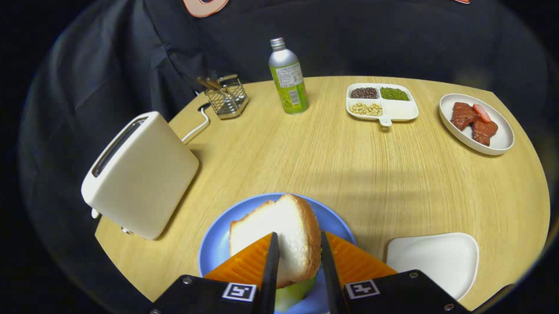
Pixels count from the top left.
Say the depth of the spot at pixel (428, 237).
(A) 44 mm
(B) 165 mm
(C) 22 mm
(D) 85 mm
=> B
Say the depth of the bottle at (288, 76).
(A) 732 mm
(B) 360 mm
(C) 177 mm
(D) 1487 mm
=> B
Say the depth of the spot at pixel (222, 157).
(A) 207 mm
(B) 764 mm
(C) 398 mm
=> C
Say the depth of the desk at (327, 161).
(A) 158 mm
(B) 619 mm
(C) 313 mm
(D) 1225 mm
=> C
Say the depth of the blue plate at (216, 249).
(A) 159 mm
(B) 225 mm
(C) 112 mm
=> B
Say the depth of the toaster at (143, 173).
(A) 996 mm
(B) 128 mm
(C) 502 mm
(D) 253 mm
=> D
